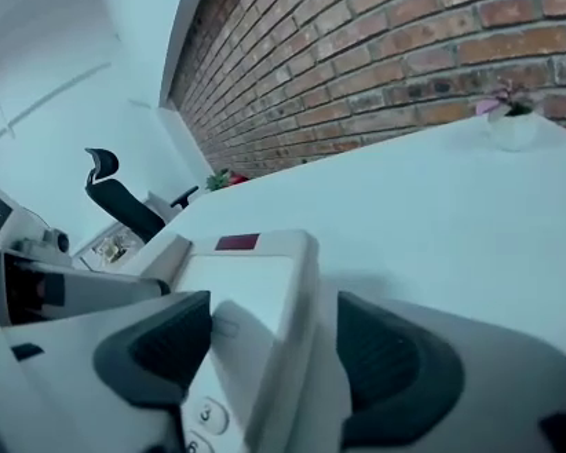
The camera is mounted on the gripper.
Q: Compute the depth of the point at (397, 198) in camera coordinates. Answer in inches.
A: roughly 8.2 inches
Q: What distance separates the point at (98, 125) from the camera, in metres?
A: roughly 1.365 metres
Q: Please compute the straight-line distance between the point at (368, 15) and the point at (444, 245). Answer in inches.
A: roughly 19.3 inches
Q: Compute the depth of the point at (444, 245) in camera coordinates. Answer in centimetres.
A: roughly 13.9 centimetres
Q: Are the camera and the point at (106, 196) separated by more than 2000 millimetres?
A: no
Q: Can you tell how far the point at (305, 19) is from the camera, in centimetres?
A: roughly 38.3 centimetres
